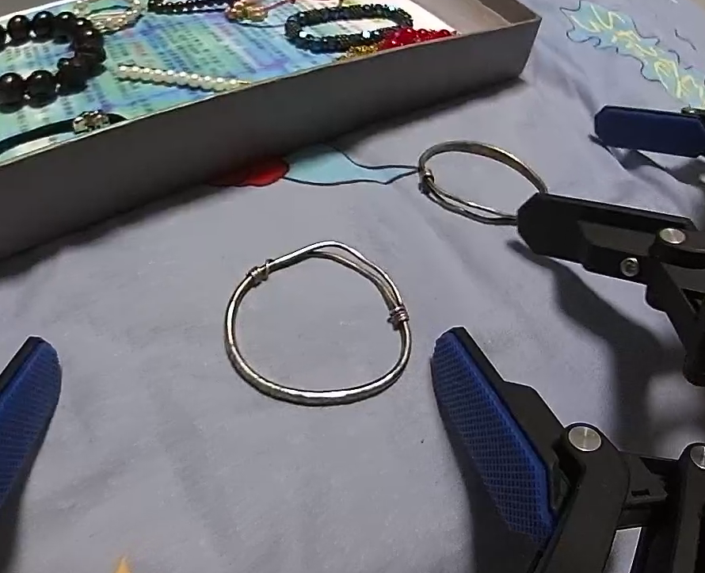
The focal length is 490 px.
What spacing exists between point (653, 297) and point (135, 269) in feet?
0.458

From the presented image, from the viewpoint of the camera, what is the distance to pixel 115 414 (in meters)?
0.103

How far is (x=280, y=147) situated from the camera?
0.518 ft

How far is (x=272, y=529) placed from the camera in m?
0.096

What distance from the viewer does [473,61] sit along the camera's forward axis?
0.625ft

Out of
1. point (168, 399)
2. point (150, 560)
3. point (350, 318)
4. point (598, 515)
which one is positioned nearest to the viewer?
point (598, 515)

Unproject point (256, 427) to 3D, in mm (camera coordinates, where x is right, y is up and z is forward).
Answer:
(-21, -33, 109)

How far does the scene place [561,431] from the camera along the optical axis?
3.34 inches

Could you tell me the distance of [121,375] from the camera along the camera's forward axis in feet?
0.357

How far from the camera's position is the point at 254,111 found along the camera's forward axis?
137 millimetres

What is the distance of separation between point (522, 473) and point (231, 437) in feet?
0.208

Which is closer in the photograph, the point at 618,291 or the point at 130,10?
the point at 618,291

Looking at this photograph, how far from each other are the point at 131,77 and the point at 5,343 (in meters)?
0.126

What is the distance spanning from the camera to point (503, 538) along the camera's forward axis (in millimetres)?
101

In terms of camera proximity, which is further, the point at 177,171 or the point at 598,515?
the point at 177,171

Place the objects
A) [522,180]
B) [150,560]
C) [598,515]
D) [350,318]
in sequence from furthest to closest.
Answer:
1. [522,180]
2. [350,318]
3. [150,560]
4. [598,515]

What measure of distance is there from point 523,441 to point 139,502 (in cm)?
7.9

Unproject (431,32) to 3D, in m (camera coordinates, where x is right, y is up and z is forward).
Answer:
(0.044, 0.121, 0.216)

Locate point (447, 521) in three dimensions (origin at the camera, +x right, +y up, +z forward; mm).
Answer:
(24, -54, 102)

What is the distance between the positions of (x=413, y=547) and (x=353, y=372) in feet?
0.151

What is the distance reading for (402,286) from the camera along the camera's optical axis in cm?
13.8

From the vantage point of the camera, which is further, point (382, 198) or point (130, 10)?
point (130, 10)

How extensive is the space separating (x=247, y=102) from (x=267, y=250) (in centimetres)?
4.4
